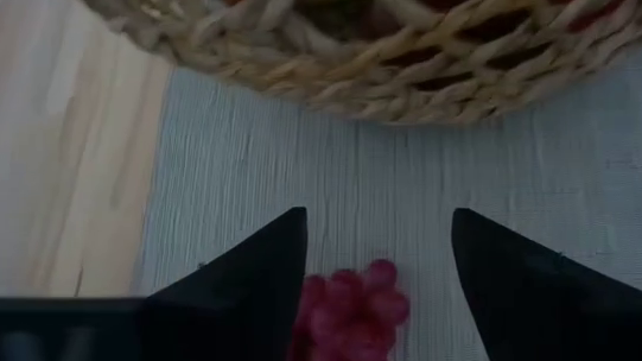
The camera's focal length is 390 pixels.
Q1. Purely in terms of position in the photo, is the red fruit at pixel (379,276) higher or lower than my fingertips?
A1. Lower

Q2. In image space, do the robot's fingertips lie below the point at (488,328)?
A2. No

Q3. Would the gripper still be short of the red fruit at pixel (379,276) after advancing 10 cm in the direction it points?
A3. No

